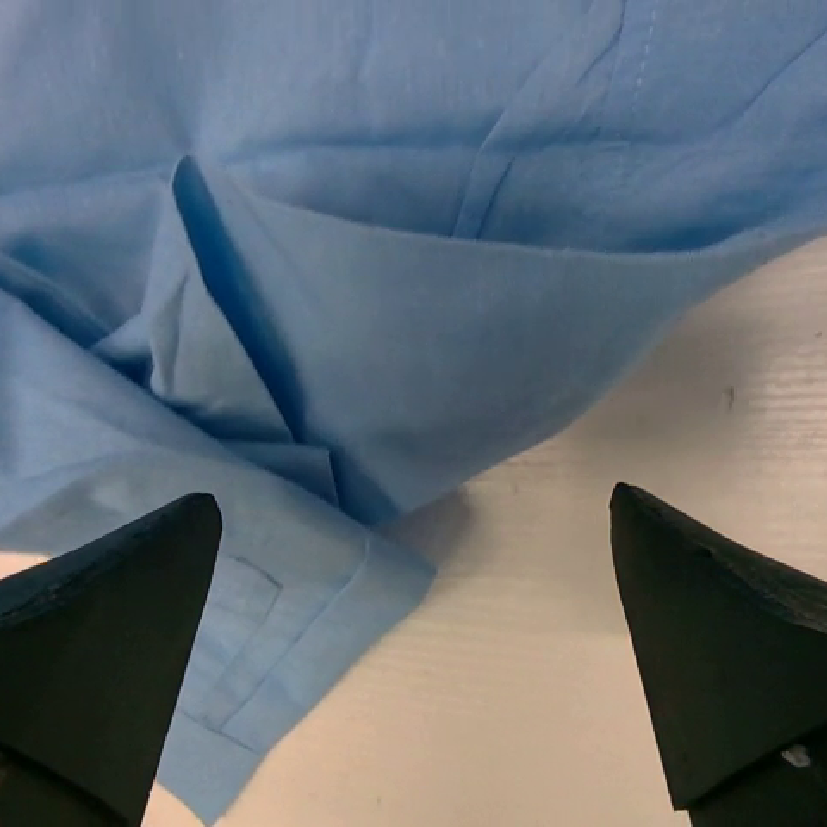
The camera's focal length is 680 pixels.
Q1. Along the line the hand is pointing, how far ahead of the fingertips does the cloth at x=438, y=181 lie?
A1. About 76 millimetres.

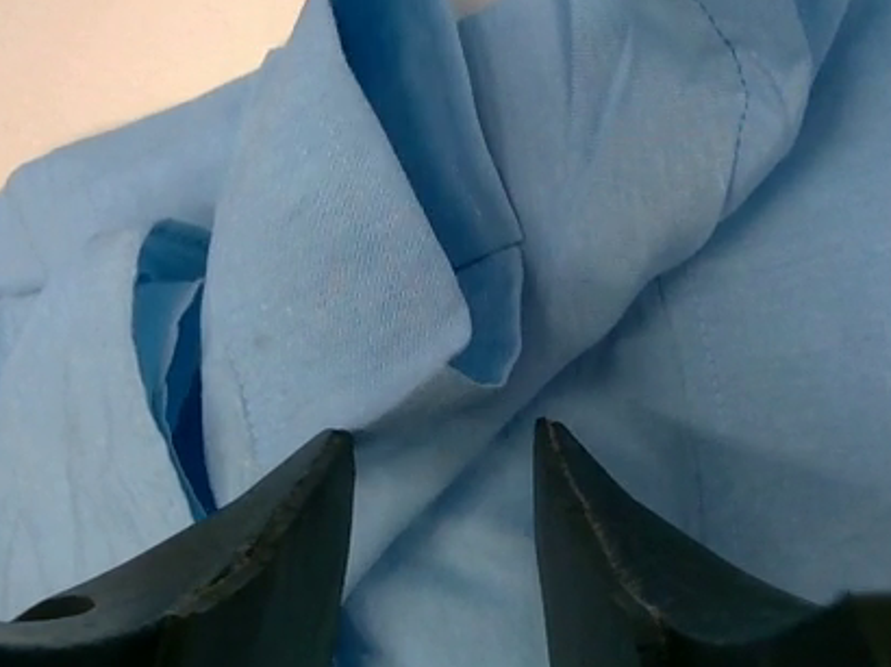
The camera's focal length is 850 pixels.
Q2. Along the line the hand is pointing, how far ahead of the fingertips does the light blue shirt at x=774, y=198 lie?
A2. About 28 millimetres.

